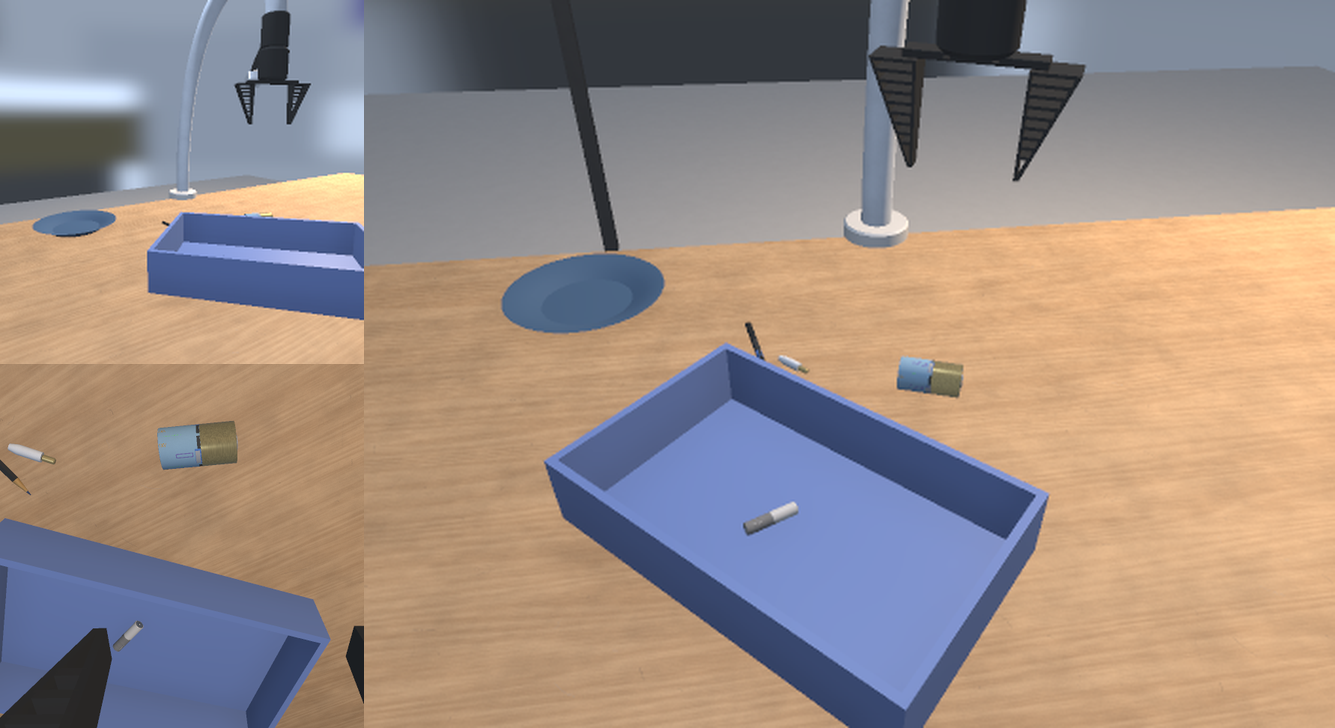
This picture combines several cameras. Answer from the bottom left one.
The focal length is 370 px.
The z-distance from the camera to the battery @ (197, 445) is 28.9 cm.
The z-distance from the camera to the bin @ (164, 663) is 44.0 cm.
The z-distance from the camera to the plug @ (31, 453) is 32.3 cm.
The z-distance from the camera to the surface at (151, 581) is 34.0 cm.
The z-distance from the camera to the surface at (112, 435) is 32.1 cm.
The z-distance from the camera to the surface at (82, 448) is 32.8 cm.
